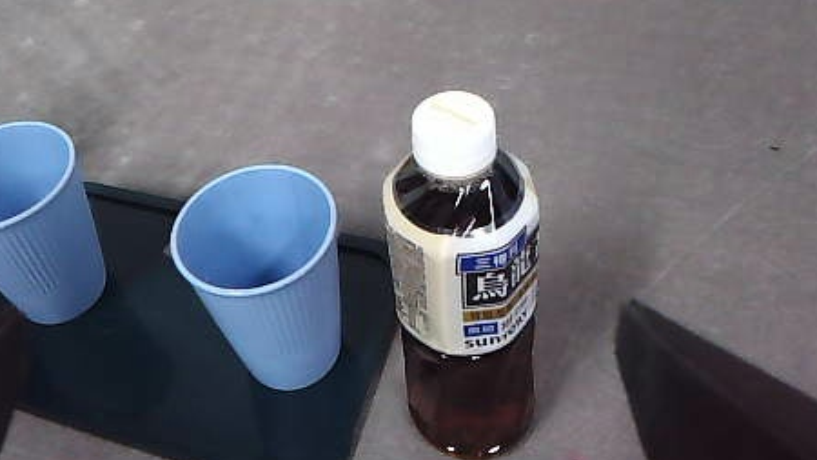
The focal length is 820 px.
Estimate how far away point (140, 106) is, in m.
0.652
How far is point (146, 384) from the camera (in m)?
0.466
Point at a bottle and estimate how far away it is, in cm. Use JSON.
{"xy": [462, 210], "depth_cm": 30.3}
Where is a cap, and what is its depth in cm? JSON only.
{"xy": [454, 122], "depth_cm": 29.6}
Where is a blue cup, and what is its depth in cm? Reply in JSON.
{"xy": [6, 191], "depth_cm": 49.5}
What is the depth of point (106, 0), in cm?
76.9
